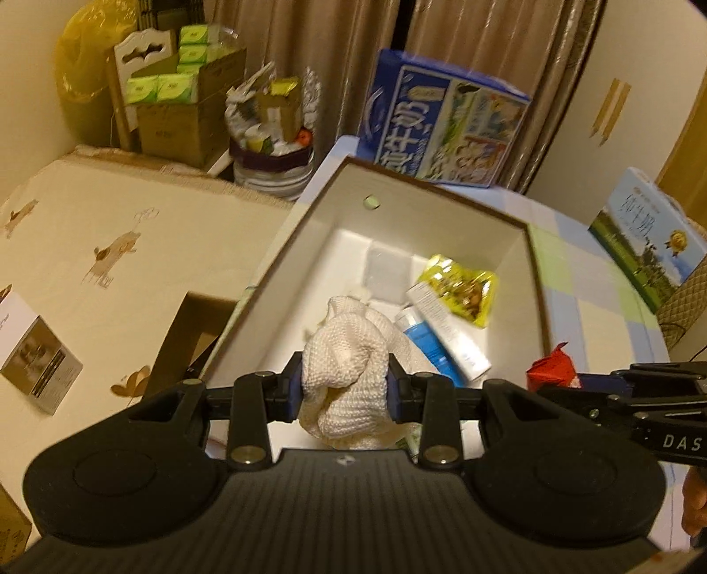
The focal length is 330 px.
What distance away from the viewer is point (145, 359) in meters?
0.540

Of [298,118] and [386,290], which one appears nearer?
[386,290]

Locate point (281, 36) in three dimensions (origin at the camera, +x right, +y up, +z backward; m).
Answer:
(-0.307, 1.160, -1.231)

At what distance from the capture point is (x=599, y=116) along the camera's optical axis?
2.530 ft

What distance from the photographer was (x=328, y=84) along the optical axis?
1.403m

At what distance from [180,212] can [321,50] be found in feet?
3.463

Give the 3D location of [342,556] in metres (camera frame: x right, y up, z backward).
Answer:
(-0.001, -0.041, -0.036)

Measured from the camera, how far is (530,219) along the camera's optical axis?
59.9cm

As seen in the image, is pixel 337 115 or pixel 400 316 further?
pixel 337 115

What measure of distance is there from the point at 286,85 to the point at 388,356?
1074mm

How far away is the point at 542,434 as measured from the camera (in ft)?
0.194

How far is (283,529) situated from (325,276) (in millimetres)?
361

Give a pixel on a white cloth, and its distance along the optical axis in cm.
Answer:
(348, 366), 12.4 cm

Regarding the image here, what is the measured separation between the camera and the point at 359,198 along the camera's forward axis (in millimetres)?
412

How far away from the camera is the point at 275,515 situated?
0.043 m

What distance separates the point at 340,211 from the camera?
17.05 inches

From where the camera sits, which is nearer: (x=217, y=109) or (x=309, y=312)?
(x=309, y=312)

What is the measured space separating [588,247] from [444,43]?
3.589 feet
